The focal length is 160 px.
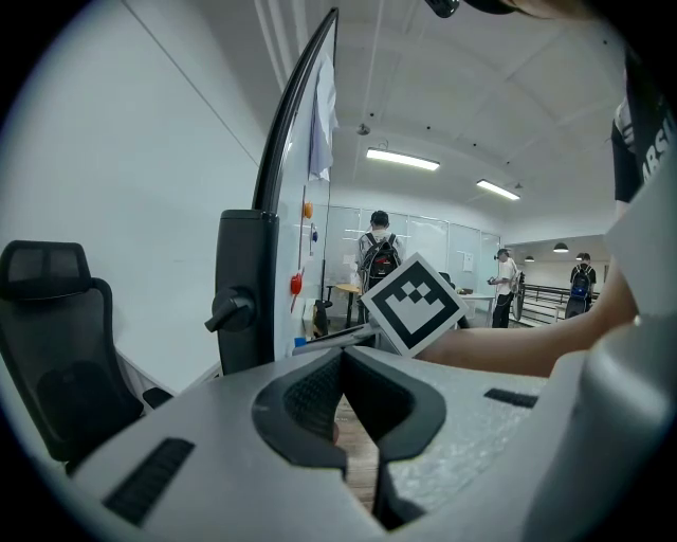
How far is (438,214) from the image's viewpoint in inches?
137.89

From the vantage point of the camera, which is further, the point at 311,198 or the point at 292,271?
the point at 311,198

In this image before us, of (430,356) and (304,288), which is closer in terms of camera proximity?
(430,356)

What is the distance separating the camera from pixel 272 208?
0.350 ft

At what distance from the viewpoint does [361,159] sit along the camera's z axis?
129.32 inches

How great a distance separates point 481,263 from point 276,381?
17.152 ft

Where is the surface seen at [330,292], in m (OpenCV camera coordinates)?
(-0.172, 0.476, 3.176)

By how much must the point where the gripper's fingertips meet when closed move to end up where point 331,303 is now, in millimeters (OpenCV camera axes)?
(-138, 542, 2621)

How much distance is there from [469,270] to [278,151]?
4855mm

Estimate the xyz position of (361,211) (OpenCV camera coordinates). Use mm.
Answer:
(513, -1346, 3566)

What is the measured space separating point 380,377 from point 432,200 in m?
4.487

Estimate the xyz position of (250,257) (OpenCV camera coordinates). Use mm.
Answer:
(-49, -6, 82)

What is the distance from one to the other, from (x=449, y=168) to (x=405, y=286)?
454.9 centimetres

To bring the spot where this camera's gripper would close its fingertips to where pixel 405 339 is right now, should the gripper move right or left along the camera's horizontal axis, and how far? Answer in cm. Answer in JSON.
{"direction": "right", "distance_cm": 4.4}

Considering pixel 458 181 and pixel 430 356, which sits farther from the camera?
pixel 458 181

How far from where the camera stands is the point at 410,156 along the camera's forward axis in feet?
7.268

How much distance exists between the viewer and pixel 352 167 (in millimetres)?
3462

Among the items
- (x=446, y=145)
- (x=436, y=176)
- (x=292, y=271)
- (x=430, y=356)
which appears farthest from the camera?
(x=436, y=176)

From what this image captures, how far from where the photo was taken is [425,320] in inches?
4.42

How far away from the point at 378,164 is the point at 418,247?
2209 mm

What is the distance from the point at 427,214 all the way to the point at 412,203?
474mm

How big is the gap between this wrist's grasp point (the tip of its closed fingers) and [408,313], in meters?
0.051

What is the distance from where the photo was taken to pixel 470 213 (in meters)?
3.475

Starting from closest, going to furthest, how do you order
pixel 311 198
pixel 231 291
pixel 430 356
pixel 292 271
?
pixel 231 291, pixel 430 356, pixel 292 271, pixel 311 198

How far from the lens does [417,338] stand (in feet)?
0.364

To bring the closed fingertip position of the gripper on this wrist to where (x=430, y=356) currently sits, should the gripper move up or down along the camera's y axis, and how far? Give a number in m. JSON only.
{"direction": "down", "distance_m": 0.025}

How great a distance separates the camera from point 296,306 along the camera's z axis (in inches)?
9.84
